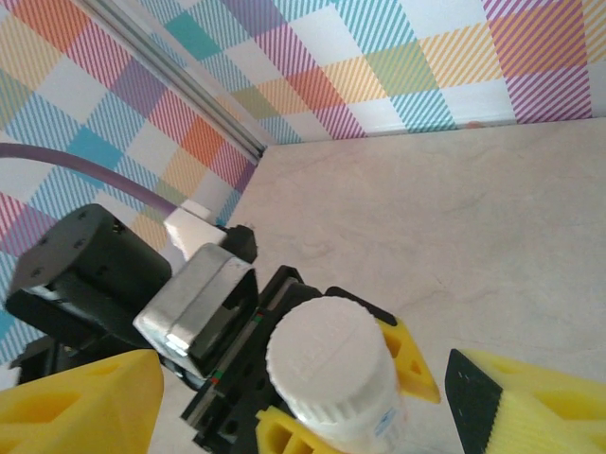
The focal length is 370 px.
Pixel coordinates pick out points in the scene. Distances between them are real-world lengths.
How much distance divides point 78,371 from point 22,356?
241 mm

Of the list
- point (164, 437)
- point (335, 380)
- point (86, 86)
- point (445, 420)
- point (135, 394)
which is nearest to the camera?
point (135, 394)

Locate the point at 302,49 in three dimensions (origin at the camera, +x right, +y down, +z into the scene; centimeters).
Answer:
(0.6, -28.7, 59.4)

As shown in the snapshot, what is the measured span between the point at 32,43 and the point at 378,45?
57.5 cm

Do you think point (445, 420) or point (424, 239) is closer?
point (445, 420)

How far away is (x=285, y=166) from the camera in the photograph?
0.83m

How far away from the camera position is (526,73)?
18.32 inches

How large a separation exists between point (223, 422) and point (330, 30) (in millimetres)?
534

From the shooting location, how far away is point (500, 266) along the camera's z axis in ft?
1.47

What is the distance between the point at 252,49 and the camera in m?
0.64

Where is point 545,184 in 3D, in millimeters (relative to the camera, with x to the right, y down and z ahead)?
(311, -55, 464)

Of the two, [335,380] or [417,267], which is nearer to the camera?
[335,380]

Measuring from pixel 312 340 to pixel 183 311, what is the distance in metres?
0.05

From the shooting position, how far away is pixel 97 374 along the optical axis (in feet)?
0.24

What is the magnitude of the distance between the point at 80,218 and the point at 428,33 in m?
0.47

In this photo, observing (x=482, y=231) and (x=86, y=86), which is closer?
(x=482, y=231)

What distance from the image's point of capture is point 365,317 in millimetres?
129

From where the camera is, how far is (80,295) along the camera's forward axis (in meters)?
0.19

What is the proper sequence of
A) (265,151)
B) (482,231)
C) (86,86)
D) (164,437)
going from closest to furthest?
(482,231) < (164,437) < (86,86) < (265,151)

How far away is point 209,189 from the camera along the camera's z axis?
894mm

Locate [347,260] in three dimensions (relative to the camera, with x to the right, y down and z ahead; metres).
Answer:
(0.077, 0.052, 0.594)

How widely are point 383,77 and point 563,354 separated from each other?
0.44 meters

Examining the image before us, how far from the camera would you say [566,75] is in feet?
1.46
